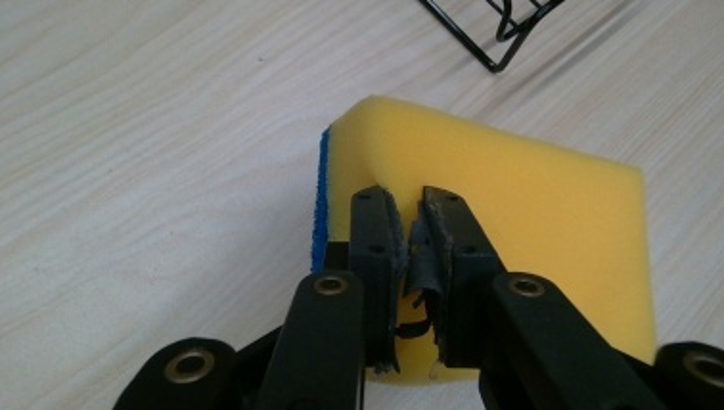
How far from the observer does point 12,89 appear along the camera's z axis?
18.9 centimetres

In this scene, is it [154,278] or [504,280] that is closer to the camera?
[504,280]

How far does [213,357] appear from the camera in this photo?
62 mm

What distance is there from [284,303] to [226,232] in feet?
0.128

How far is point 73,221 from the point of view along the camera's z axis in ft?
0.570

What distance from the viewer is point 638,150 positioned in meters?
0.211

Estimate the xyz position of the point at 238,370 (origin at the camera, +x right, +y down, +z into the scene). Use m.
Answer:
(-0.019, 0.025, 0.063)

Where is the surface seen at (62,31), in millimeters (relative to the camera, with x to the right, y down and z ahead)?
(-144, -83, 200)

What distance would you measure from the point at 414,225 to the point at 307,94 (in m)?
0.117

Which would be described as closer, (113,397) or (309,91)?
(113,397)

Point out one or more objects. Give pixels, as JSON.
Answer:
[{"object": "sponge", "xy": [527, 202]}]

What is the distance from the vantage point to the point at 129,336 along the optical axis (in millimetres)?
163

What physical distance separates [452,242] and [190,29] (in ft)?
0.614

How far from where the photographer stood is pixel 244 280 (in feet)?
0.568

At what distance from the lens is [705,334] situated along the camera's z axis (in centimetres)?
18.5

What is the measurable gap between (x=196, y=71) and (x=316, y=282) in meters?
0.164

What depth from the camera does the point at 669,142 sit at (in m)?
0.214

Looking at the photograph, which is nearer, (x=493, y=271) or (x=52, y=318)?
(x=493, y=271)
